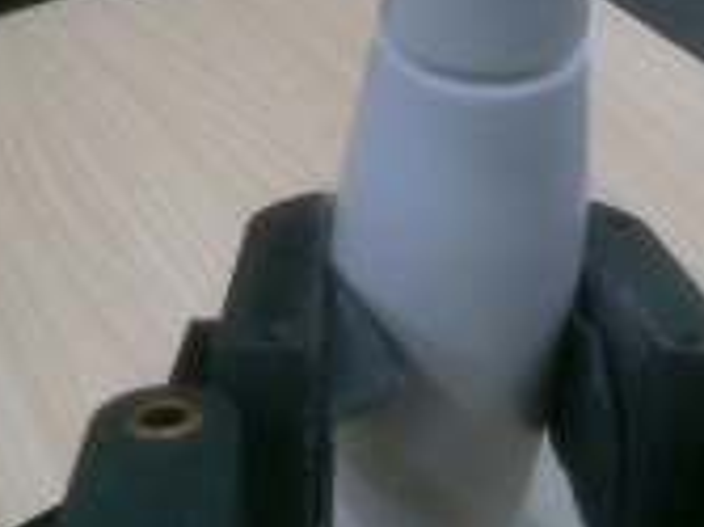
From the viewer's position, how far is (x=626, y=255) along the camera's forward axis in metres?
0.091

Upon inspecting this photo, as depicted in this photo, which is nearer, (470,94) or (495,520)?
(470,94)

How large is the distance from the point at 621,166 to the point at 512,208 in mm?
384

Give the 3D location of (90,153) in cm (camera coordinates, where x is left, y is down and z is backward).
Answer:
(12.6, -5.3, -43.8)

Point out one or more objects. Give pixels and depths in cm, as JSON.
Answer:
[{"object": "white stick", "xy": [474, 187], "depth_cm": 7.9}]

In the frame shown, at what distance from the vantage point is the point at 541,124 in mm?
77

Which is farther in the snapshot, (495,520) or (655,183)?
(655,183)

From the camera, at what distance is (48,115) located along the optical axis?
0.457 metres

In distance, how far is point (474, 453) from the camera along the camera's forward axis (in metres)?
0.096

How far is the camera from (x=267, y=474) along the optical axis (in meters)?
0.076

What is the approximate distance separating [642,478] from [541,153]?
1.12 inches

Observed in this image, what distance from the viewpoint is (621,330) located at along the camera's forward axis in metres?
0.082

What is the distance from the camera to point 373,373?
8.9 cm

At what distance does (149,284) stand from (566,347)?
1.022ft

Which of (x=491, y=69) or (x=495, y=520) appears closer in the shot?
(x=491, y=69)

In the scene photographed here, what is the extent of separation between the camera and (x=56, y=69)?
0.481m

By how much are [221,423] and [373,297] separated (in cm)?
2.4

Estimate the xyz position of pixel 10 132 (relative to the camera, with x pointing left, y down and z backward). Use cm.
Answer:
(16.8, -6.5, -44.7)
